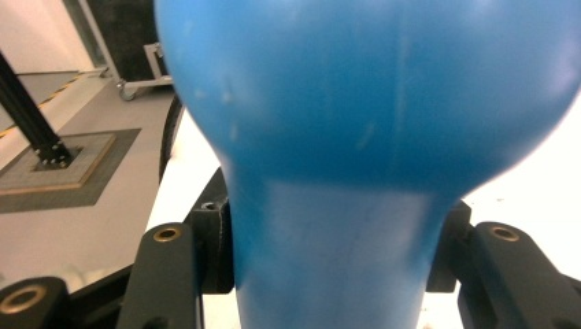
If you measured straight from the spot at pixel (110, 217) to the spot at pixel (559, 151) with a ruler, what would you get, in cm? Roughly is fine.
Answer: 129 cm
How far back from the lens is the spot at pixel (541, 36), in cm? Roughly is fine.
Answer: 4 cm
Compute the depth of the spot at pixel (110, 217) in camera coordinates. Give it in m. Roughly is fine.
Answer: 1.13 m
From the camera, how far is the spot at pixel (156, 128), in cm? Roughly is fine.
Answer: 164 cm
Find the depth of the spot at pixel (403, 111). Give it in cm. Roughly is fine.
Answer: 4 cm
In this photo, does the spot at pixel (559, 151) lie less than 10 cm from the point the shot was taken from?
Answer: no
